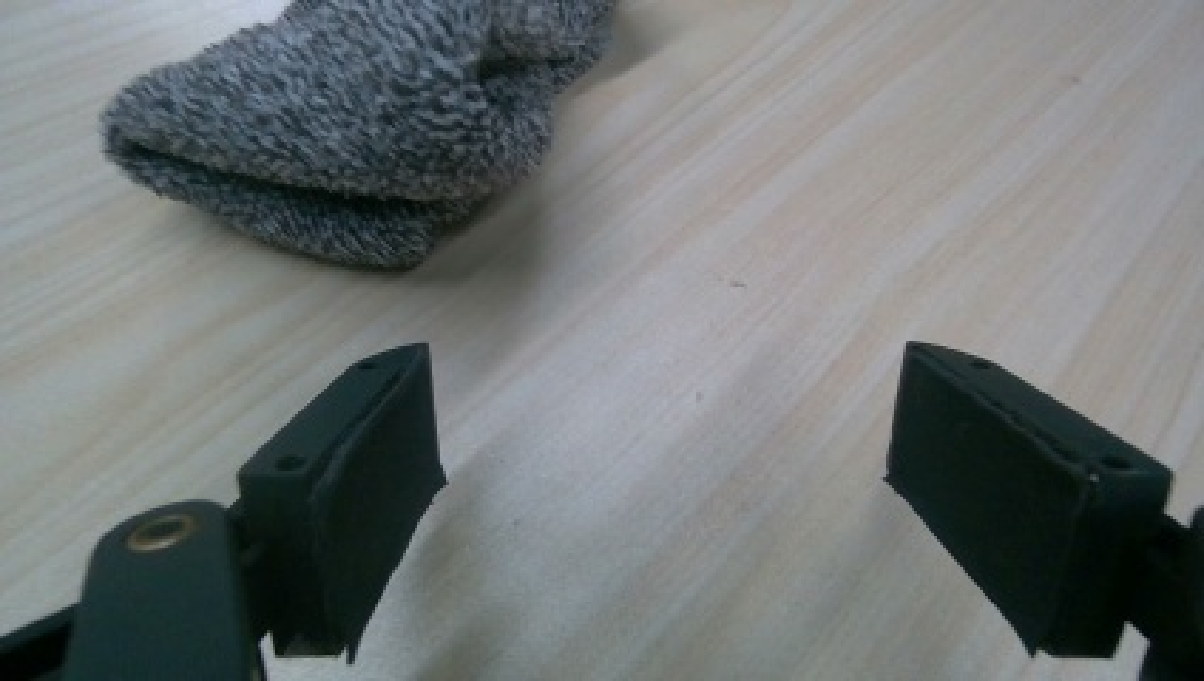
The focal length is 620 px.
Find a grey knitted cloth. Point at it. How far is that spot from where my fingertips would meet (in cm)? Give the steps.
Where the fingertips would meet: pixel (655, 382), depth ≈ 11.4 cm
Grey knitted cloth: pixel (339, 129), depth ≈ 11.5 cm
Ahead = object depth − fingertip depth = 11.5 − 11.4 = 0.1 cm
Right of the fingertips ≈ -5.9 cm
Down from the fingertips ≈ -4.7 cm
Straight-line distance = √(ahead² + right² + down²) = √(0.1² + (-5.9)² + (-4.7)²) = 7.5 cm
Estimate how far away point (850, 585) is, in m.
0.116
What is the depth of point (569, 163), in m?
0.166
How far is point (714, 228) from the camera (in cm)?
15.8
